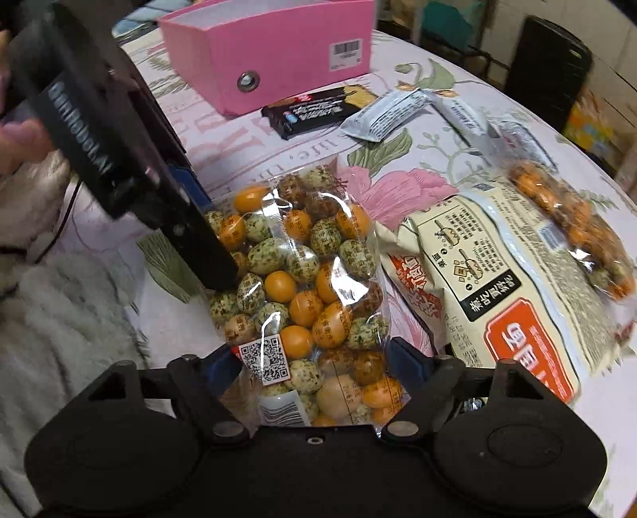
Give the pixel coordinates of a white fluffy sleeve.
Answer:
[60, 319]

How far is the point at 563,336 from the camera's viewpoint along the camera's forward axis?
12.3 cm

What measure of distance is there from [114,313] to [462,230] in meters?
0.235

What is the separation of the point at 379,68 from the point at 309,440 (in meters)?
0.443

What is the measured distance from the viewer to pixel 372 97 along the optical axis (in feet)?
0.921

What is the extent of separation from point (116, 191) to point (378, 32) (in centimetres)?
63.9

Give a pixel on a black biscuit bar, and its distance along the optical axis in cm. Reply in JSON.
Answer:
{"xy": [319, 112], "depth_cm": 25.8}

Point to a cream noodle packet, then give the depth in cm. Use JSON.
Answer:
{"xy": [514, 287], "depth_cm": 13.6}

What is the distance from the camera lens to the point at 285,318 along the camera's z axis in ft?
0.453

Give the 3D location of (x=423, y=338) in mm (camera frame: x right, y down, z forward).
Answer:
(64, 36, 164)

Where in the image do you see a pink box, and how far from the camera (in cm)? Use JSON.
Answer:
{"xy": [275, 52], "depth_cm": 23.0}

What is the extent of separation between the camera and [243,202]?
147mm

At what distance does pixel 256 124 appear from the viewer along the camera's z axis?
284 mm

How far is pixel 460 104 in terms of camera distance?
0.251 metres

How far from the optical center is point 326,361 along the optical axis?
13.0 cm

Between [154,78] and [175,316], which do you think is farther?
[154,78]

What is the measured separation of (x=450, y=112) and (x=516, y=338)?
238mm

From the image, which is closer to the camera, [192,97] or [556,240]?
[556,240]

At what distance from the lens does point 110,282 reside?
0.190 m

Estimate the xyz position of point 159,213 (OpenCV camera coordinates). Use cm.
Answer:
(-5.6, -2.3, 9.6)

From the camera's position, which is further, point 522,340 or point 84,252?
point 84,252
